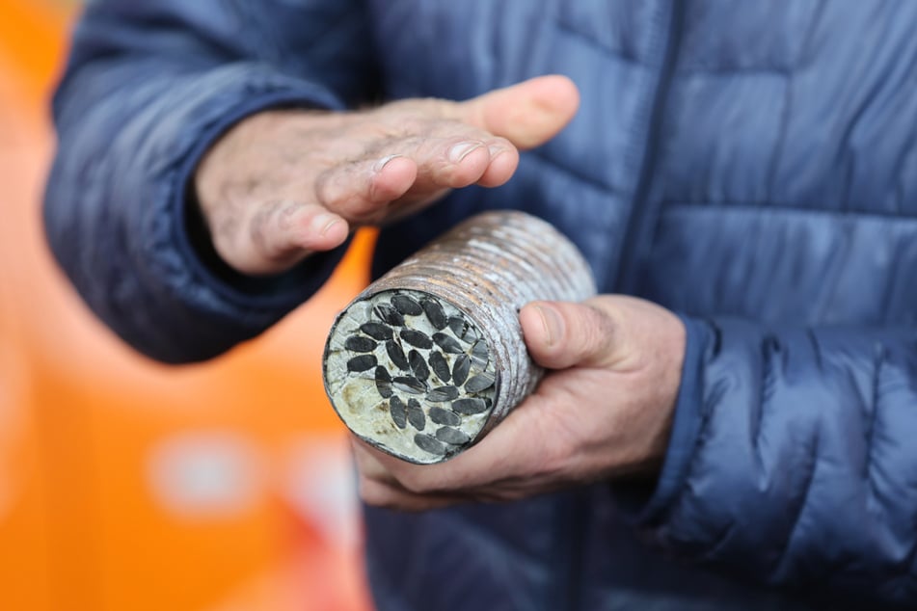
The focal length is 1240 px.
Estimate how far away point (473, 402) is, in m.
0.54
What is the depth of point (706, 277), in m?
0.69
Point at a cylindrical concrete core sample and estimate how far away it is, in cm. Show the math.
Position in the image: (448, 336)
Opposite edges: (354, 433), (554, 228)
Size in pixels = √((554 − 354)² + (433 − 228)²) = 286 px
Real size ≈ 12.5 cm
Depth = focal length × real size ÷ size in pixels = 1240 × 12.5 ÷ 286 = 54.2 cm
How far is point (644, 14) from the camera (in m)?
0.67
